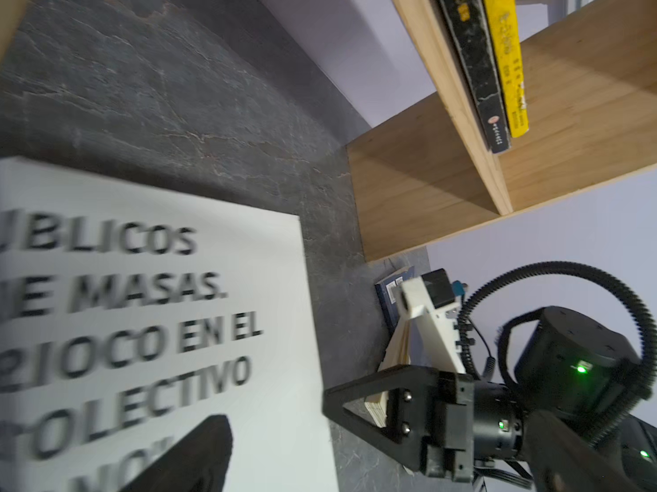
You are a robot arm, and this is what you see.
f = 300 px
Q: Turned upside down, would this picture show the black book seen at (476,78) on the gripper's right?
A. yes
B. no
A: B. no
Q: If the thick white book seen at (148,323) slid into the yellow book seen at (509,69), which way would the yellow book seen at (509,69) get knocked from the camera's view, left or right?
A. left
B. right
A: B. right
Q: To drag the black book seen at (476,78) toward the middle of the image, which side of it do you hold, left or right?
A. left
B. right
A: A. left
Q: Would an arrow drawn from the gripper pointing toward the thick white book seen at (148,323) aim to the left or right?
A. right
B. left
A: B. left
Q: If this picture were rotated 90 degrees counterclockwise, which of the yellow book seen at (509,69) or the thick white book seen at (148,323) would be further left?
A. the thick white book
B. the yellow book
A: B. the yellow book
